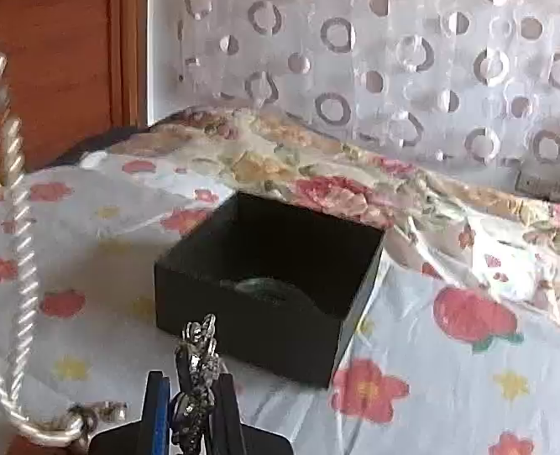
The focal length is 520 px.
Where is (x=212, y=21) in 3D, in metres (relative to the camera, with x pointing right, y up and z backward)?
(-0.274, 0.931, -2.191)

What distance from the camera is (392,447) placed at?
0.279m

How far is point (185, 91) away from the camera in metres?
2.383

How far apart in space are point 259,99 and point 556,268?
5.159 ft

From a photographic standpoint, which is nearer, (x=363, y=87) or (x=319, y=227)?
(x=319, y=227)

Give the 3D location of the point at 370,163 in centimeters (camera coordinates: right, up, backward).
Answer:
(25.7, 18.0, -143.4)

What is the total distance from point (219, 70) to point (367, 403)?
216.6 centimetres

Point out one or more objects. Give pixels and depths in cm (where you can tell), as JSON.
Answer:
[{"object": "black open box", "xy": [271, 274]}, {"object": "folded quilt", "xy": [403, 175], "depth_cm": 139.0}]

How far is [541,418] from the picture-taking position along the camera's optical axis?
30.8 centimetres

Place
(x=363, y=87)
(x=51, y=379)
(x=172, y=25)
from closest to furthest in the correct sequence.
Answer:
1. (x=51, y=379)
2. (x=363, y=87)
3. (x=172, y=25)

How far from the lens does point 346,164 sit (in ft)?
4.595

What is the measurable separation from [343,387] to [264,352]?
0.186 feet

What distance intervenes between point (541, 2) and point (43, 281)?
78.95 inches

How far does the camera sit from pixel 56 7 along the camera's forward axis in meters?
1.080

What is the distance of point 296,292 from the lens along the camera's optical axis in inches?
14.46

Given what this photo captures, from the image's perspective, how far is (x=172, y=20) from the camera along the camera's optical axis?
2.251m

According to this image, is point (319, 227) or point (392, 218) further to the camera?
point (392, 218)

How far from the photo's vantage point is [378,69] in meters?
2.043
